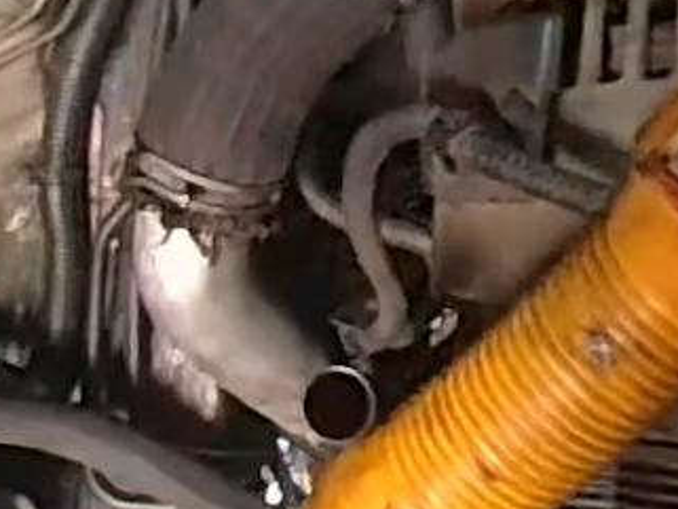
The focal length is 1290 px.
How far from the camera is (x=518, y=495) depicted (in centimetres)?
22.8

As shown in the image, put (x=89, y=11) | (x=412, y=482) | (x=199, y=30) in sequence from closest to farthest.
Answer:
(x=412, y=482), (x=199, y=30), (x=89, y=11)

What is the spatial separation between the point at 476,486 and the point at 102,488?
44.4 cm

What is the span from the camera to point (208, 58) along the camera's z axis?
51.5 cm

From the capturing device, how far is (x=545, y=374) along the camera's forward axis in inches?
8.66

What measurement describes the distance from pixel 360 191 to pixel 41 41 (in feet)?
1.24

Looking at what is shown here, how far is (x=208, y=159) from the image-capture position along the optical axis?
0.53 m

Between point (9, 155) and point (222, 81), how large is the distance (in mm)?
196

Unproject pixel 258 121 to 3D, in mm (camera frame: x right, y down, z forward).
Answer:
(-33, -54, 523)

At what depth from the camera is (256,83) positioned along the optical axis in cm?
51.9

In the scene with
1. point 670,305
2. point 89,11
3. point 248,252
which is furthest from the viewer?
point 89,11

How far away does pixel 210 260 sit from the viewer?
21.51 inches

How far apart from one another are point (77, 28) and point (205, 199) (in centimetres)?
15.0

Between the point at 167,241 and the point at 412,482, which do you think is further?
the point at 167,241

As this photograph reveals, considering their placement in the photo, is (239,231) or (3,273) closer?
(239,231)

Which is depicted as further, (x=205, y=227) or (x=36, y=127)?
(x=36, y=127)

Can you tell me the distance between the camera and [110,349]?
66.5 centimetres

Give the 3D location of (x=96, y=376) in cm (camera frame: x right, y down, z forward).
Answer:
(-12.6, 6.3, 66.7)

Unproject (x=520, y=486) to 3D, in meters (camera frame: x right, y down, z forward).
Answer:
(0.032, 0.040, 0.227)

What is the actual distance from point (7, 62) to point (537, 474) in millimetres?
478

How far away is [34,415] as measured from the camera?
2.146 feet

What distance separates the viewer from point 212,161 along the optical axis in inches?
20.85
